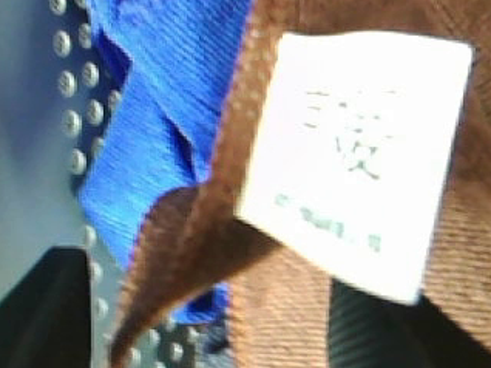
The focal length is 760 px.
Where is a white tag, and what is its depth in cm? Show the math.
Pixel: (348, 172)
Opposite edges: (323, 269), (379, 31)
Apparent size = √((379 − 323)² + (269 − 31)²) = 244 px
True size ≈ 2.6 cm
Distance from the camera = focal length × true size / apparent size = 760 × 2.6 / 244 = 8.1 cm
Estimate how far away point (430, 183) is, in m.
0.072
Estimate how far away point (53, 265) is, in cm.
10.8
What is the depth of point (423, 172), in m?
0.073
